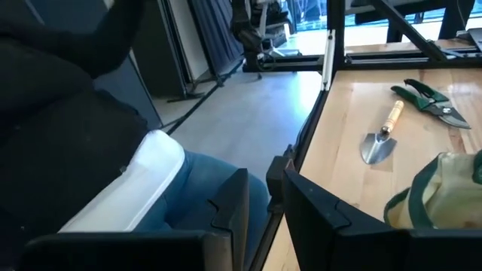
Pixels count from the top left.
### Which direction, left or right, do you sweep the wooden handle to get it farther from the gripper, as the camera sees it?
right

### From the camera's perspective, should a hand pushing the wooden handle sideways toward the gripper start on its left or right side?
right

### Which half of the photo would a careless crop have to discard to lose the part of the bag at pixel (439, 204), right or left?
right

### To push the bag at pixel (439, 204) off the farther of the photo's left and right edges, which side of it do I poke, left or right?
right

